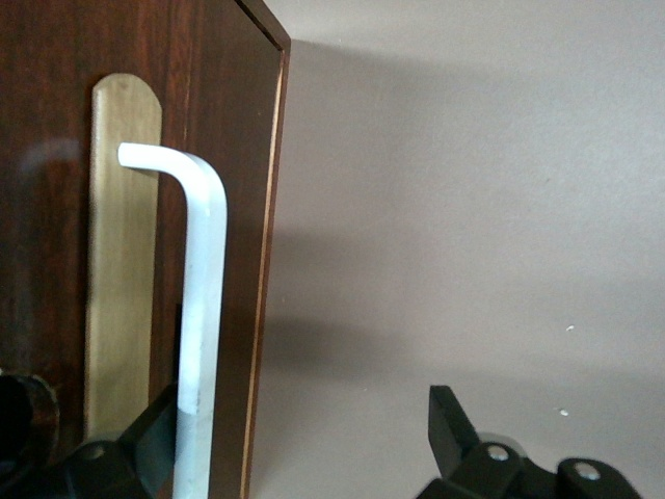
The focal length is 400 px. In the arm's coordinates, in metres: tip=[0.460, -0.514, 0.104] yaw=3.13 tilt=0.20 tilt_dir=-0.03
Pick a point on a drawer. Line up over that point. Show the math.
Drawer: pixel (62, 208)
Going straight down, the gripper lands at: (354, 330)
Offset right in the image ~ -0.052 m
Offset up in the image ~ 0.080 m
Image right, in the arm's axes = (cos(yaw), sin(yaw)) = (cos(3.13), sin(3.13)) = (-1.000, 0.012)
Image up, in the arm's axes = (-sin(yaw), cos(yaw)) = (-0.012, -1.000)
Move = offset right * image right + offset up * image up = -0.052 * (-1.000, 0.012) + 0.080 * (-0.012, -1.000) = (0.051, -0.081) m
Target = tip + move = (0.460, -0.514) + (0.051, -0.081) = (0.511, -0.595) m
Length of the move = sqrt(0.051**2 + (-0.081)**2) = 0.096 m
Lined up before the move (within 0.02 m)? 0.096 >= 0.02, so no
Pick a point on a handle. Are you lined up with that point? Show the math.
Handle: pixel (203, 312)
Going straight down, the gripper lands at: (354, 330)
Offset right in the image ~ -0.023 m
Offset up in the image ~ 0.048 m
Image right, in the arm's axes = (cos(yaw), sin(yaw)) = (cos(3.13), sin(3.13)) = (-1.000, 0.012)
Image up, in the arm's axes = (-sin(yaw), cos(yaw)) = (-0.012, -1.000)
Move = offset right * image right + offset up * image up = -0.023 * (-1.000, 0.012) + 0.048 * (-0.012, -1.000) = (0.022, -0.048) m
Target = tip + move = (0.460, -0.514) + (0.022, -0.048) = (0.482, -0.562) m
Length of the move = sqrt(0.022**2 + (-0.048)**2) = 0.053 m
Lined up (within 0.02 m)? 0.053 >= 0.02, so no
